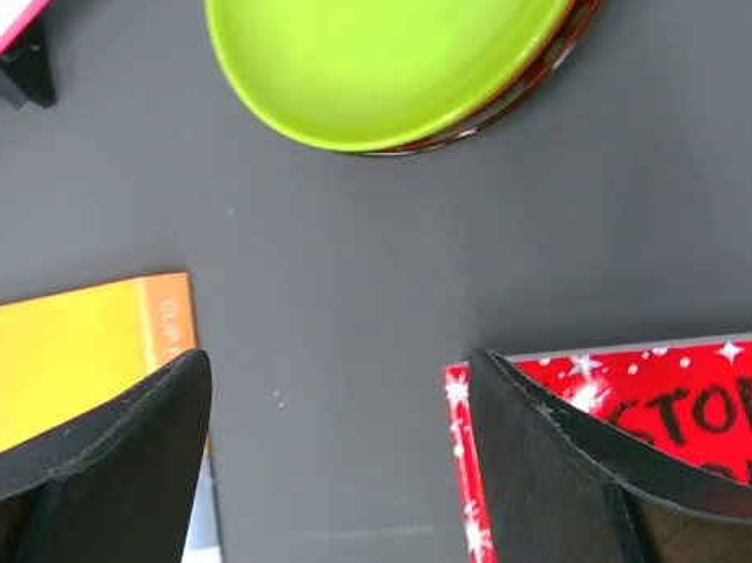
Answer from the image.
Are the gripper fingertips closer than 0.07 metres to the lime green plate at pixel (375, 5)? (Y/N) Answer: N
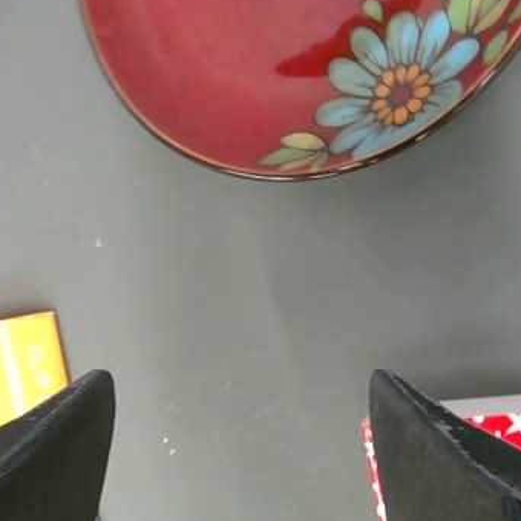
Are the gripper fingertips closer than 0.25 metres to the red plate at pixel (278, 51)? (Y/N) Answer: Y
